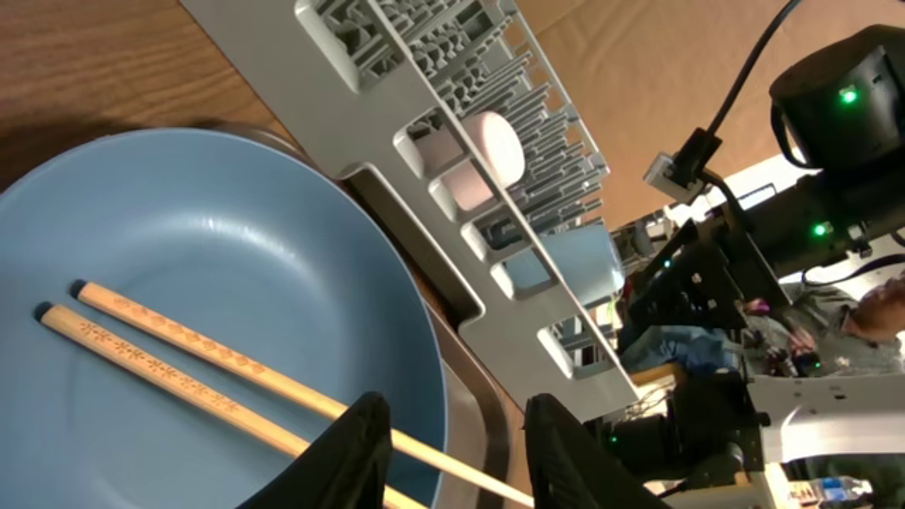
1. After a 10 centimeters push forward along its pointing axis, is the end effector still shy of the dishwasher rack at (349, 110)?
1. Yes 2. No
1.
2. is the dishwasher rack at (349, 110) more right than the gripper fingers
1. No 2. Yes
1.
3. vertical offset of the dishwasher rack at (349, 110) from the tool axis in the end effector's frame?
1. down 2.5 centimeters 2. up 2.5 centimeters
2.
